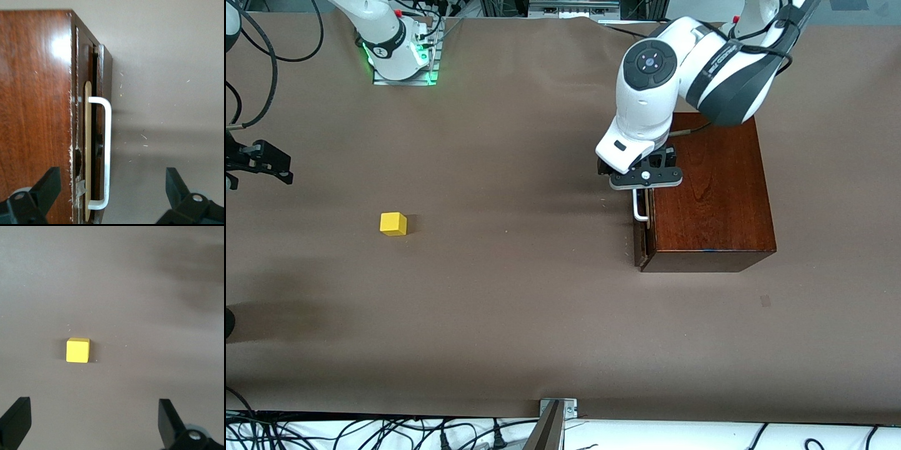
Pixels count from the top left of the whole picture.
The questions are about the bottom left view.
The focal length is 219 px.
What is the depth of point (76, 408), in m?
0.564
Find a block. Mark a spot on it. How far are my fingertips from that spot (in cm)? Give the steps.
Where the fingertips would meet: pixel (96, 404), depth: about 16.4 cm
Block: pixel (77, 351), depth: about 48.9 cm
Forward = object depth - fingertip depth = 48.9 - 16.4 = 32.5 cm
Right of the fingertips: about -6.4 cm
Down from the fingertips: about 0.0 cm
Distance = sqrt(forward^2 + right^2 + down^2) = sqrt(32.5^2 + (-6.4)^2 + 0.0^2) = 33.1 cm
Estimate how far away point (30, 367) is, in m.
0.551
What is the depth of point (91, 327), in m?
0.542
